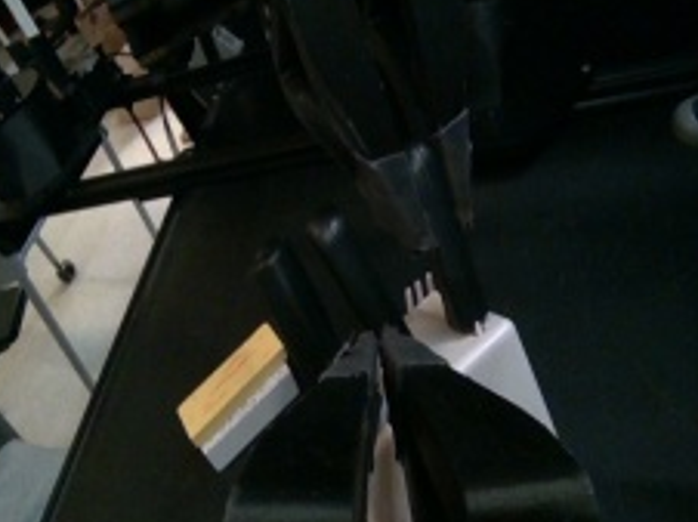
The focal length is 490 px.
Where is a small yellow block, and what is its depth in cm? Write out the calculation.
Location: (233, 384)
Endpoints: (216, 369), (245, 398)
Size in pixels = sqrt((245 - 216)^2 + (398 - 369)^2) = 41 px
Actual size ≈ 2.5 cm
Distance = focal length * actual size / size in pixels = 490 * 2.5 / 41 = 29.9 cm
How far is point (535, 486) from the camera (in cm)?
7.3
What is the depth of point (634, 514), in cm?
24.4
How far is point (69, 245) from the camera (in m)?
1.904
